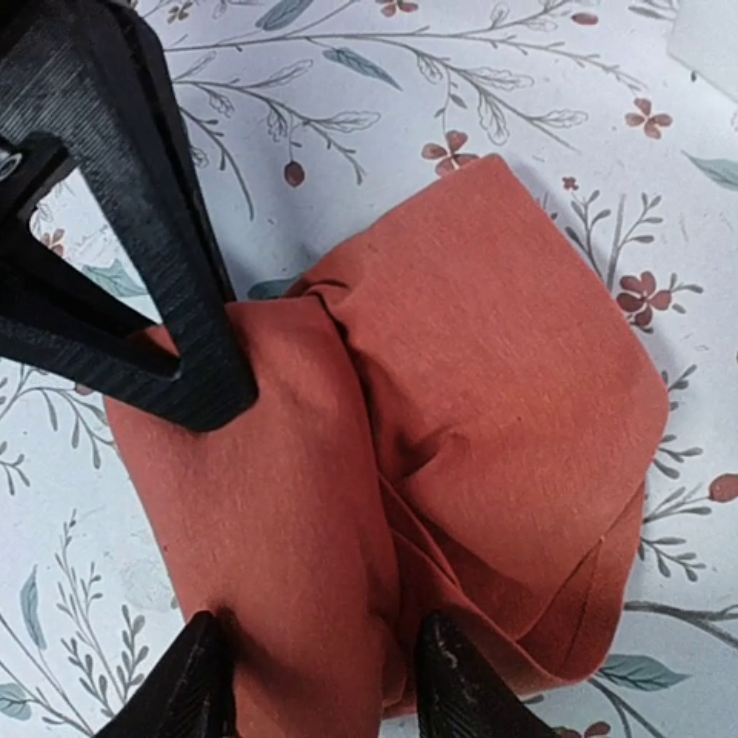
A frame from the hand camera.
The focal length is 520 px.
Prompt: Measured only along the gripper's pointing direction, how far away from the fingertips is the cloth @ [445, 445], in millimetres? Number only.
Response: 23

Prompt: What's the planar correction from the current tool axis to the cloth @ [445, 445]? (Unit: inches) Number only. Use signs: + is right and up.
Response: [+1.0, +1.2]

